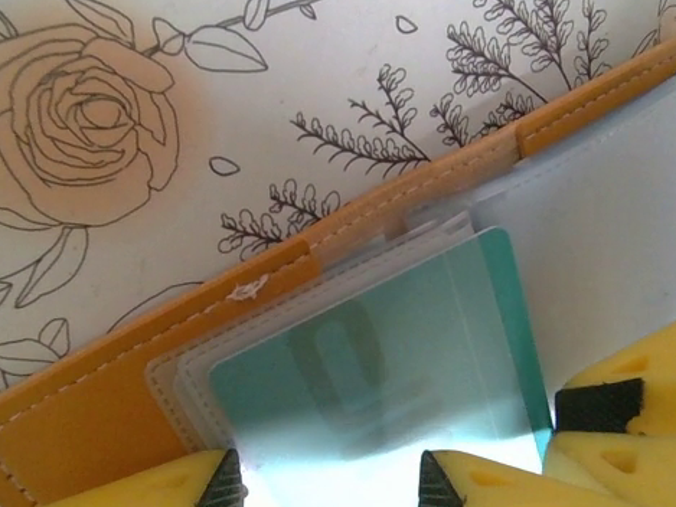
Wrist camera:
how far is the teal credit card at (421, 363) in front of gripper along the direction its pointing 1.2 cm
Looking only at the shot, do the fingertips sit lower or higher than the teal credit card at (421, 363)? lower
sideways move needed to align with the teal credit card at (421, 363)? right by 1.5 cm
